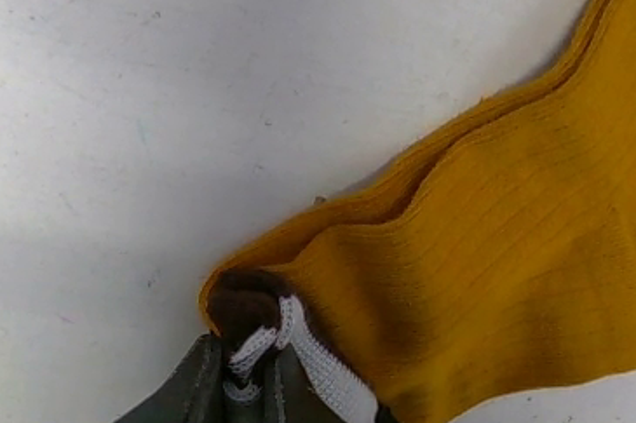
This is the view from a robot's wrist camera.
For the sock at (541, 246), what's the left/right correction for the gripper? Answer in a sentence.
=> Relative to the jaws, the side-to-side position of the sock at (541, 246) is 70 millimetres right.
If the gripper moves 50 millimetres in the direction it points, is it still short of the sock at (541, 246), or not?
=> no
